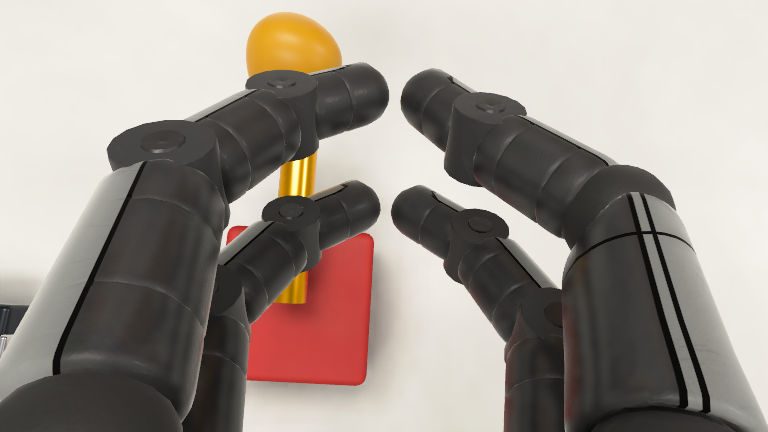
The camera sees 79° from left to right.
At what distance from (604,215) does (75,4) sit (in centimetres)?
44.0

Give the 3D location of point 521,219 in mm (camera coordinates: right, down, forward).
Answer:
(102, 3, 343)

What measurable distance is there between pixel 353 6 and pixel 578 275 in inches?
14.17

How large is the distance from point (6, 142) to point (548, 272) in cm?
40.9

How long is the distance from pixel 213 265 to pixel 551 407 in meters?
0.06

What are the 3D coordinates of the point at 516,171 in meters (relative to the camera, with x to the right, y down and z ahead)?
(0.026, -0.009, 0.090)

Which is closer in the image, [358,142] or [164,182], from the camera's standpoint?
[164,182]

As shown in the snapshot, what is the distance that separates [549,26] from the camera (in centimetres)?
37.7

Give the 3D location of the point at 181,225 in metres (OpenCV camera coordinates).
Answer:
(-0.028, 0.001, 0.065)

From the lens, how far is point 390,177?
0.35m

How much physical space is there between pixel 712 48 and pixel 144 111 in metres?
0.45

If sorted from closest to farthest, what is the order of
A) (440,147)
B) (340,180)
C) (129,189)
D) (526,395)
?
(129,189)
(526,395)
(440,147)
(340,180)

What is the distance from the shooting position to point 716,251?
0.34 metres

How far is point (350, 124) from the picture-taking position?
11.6 cm

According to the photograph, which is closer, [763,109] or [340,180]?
[340,180]

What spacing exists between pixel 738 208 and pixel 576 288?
372 millimetres

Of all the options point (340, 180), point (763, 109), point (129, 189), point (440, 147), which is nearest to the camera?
point (129, 189)

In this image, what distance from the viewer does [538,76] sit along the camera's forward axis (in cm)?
36.8

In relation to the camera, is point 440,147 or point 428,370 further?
point 428,370

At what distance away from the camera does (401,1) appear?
0.38 metres

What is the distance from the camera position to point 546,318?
0.334ft

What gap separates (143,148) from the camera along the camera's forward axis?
7.7 centimetres

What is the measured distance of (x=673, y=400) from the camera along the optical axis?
0.05 m
